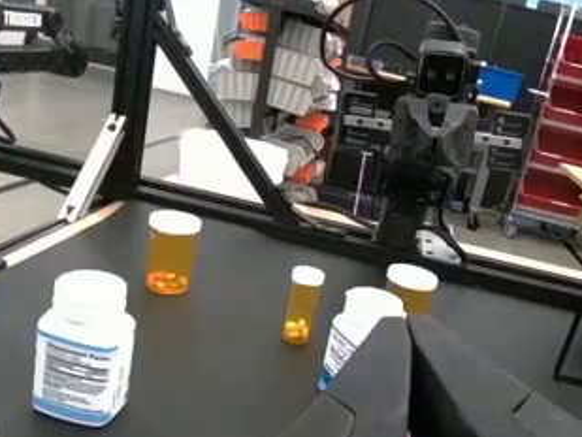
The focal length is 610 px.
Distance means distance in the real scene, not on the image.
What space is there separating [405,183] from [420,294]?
0.791ft

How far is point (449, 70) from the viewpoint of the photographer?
1.885 feet

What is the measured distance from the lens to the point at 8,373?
16.02 inches

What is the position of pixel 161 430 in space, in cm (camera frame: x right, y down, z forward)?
(-7.9, 13.0, 37.7)

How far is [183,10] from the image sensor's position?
4.735 meters

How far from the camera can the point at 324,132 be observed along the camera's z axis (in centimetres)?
332.7

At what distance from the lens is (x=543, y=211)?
398.8cm

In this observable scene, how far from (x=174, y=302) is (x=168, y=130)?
413.6 cm

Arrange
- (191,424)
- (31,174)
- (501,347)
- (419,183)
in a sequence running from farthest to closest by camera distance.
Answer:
1. (31,174)
2. (419,183)
3. (501,347)
4. (191,424)

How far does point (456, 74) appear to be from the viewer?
57.3cm

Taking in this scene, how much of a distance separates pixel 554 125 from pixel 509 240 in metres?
0.772

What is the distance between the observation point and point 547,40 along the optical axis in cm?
378.2

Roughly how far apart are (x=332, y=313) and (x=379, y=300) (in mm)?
161

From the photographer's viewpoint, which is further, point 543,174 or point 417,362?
point 543,174

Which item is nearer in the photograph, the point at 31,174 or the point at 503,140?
the point at 503,140

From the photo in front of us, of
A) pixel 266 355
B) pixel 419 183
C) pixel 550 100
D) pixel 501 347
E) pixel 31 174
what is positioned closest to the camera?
pixel 266 355

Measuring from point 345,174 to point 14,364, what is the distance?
11.440ft

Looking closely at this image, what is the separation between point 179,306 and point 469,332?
28.2 centimetres

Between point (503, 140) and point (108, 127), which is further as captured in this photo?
point (108, 127)

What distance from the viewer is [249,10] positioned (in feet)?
8.748

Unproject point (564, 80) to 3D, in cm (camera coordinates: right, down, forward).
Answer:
(165.3, -83.8, 357.3)

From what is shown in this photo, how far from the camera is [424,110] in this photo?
550 millimetres

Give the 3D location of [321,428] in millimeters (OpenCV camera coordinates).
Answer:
(3, 22, 64)
